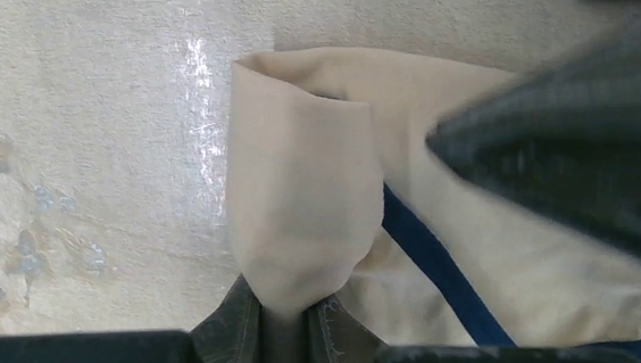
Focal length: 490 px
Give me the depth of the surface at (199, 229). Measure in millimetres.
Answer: Roughly 154 millimetres.
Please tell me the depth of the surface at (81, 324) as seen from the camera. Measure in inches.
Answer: Roughly 6.8 inches.
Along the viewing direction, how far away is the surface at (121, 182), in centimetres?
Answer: Roughly 15.1 centimetres.
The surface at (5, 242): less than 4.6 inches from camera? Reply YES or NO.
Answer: NO.
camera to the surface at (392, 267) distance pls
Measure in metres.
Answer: Roughly 0.148 metres.
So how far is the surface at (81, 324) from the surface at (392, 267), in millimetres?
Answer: Roughly 112 millimetres.
